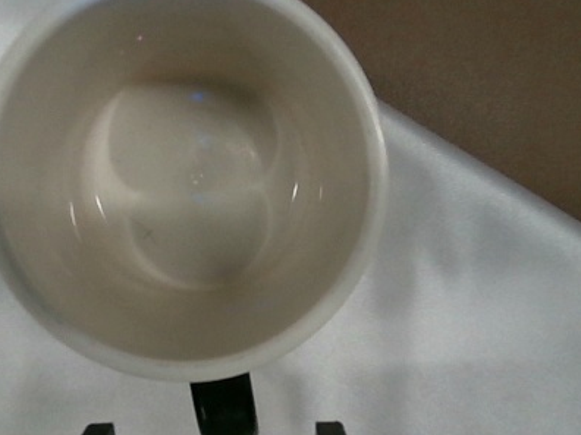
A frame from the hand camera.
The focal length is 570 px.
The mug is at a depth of 201 mm.
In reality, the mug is 123 mm wide.
